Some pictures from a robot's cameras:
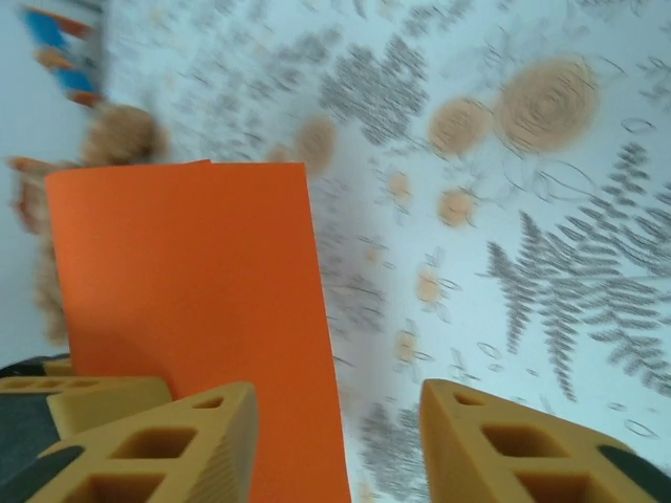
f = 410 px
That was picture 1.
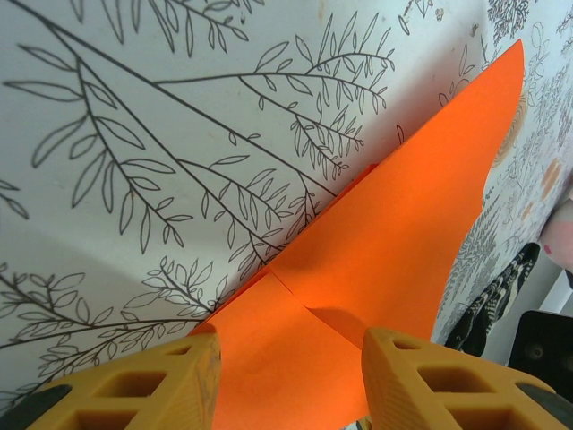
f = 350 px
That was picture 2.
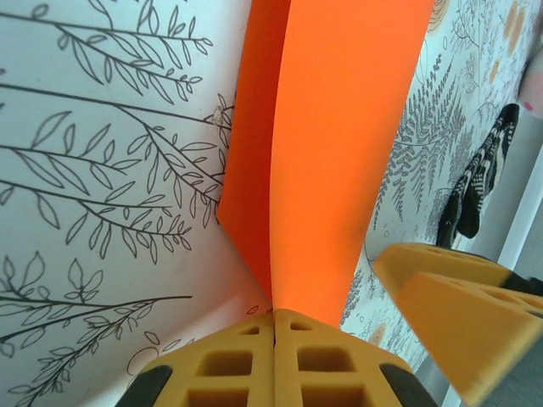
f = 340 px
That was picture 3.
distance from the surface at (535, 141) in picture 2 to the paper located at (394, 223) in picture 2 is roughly 18.9 cm
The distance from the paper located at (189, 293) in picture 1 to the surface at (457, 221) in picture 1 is 12.7 cm.
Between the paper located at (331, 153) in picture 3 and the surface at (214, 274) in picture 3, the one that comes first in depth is the surface at (214, 274) in picture 3.
